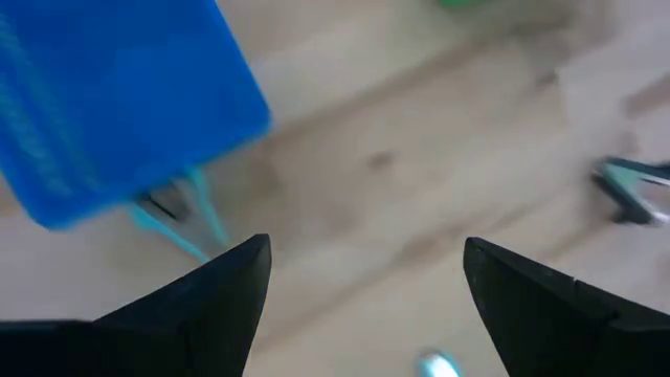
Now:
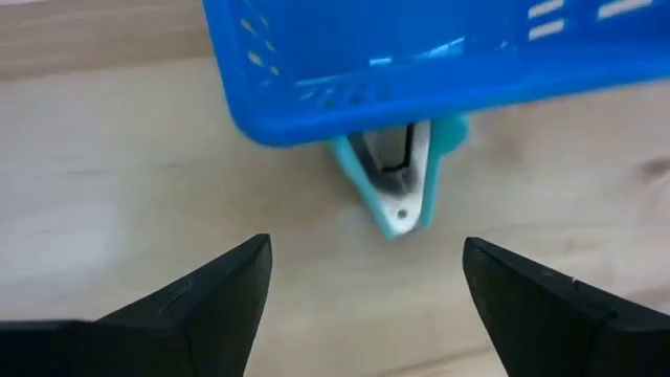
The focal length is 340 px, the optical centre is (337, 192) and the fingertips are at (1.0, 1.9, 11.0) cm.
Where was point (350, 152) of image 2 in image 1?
[142, 214]
